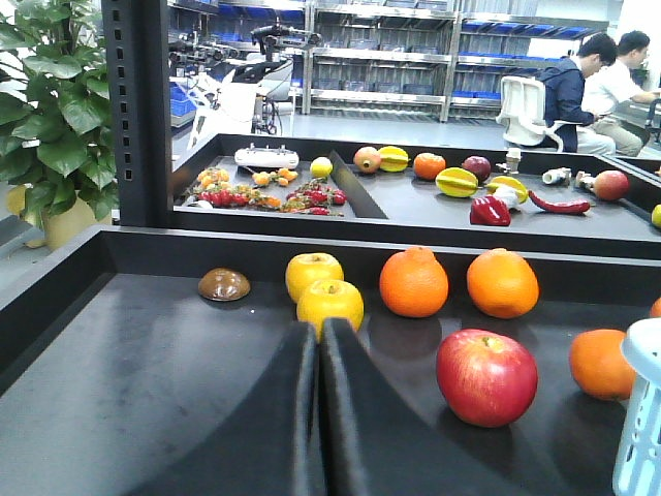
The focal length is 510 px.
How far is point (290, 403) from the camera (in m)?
0.080
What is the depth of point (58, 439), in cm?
45.1
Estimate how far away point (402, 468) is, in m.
0.062
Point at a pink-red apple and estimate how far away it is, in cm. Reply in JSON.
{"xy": [485, 377], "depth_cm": 48.9}
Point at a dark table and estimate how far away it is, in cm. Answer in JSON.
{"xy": [125, 383], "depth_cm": 52.9}
